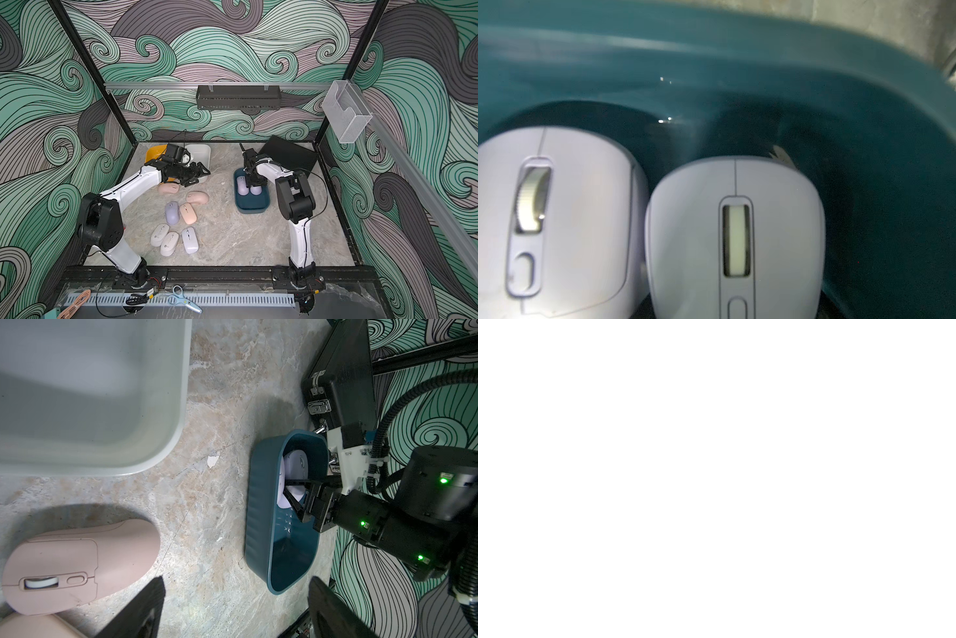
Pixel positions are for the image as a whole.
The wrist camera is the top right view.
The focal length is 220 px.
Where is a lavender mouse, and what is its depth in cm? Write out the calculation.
Pixel: (736, 247)
Edge pixels: (646, 262), (824, 262)
Span in pixels = 824 - 646 = 178 px
Actual span ≈ 5.6 cm
Depth = focal length * actual span / span in pixels = 220 * 5.6 / 178 = 6.9 cm
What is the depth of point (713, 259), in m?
0.067
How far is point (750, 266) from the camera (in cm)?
6.7
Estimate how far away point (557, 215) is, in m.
0.064
